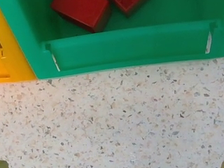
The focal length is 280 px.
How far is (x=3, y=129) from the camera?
211 mm

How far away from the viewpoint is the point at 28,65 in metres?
0.17

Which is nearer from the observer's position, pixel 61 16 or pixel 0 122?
pixel 61 16

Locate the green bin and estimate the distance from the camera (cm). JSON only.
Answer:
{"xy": [193, 52], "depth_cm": 15.9}

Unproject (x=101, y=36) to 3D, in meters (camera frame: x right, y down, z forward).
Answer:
(-0.006, -0.027, 0.153)

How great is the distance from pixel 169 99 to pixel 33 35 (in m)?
0.10

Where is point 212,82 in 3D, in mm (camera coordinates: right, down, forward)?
(70, -1, 191)

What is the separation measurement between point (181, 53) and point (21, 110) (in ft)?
0.41

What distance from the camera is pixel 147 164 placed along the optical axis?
198 millimetres

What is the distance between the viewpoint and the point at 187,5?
0.622 feet

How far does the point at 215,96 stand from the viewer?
0.628ft

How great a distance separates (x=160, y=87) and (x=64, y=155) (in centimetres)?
8.7

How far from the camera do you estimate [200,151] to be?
0.19 m

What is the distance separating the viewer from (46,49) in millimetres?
153

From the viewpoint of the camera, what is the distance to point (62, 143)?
20.6 centimetres

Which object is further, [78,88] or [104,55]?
[78,88]

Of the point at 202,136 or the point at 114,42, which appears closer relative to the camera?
the point at 114,42

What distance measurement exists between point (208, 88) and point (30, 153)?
0.14m
